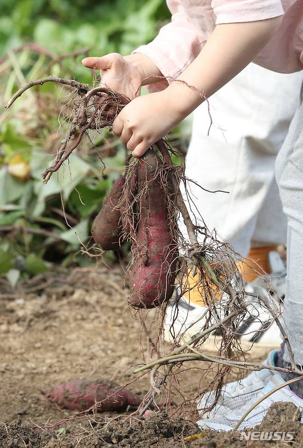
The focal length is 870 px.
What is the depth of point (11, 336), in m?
1.288
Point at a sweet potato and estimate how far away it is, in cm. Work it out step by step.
Pixel: (152, 240)
Edge pixels: (149, 149), (152, 307)
Span in the image = √((152 − 149)² + (307 − 149)²) = 158 px
Physical span ≈ 16.6 cm
Distance = focal length × physical span / span in the image = 870 × 16.6 / 158 = 91.4 cm
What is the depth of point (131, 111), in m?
0.873
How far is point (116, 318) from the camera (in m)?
1.357
